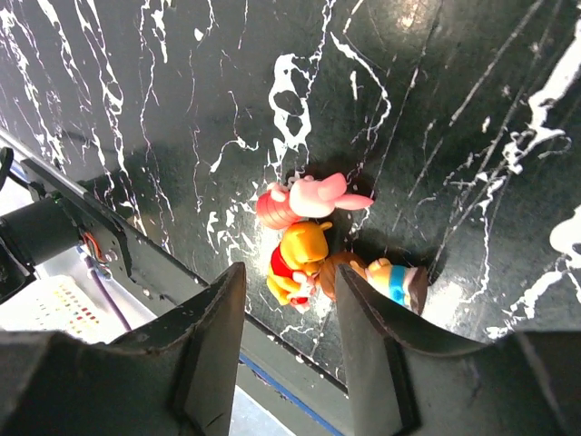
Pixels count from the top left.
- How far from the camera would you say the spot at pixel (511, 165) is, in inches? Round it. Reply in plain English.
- Along the camera's viewing axis, the spot at pixel (511, 165) is 5 in out.
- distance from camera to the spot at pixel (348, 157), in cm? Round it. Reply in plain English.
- Relative to the camera, the spot at pixel (348, 157) sits at a depth of 16 cm.
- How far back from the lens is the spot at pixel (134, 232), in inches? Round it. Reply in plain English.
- Looking through the camera, the spot at pixel (134, 232) is about 14 in away.
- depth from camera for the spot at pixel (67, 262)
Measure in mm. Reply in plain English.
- The spot at pixel (67, 262) sits 557 mm from the camera.
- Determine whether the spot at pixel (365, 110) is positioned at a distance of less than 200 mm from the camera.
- Yes.
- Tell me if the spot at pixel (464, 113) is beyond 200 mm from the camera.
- No.
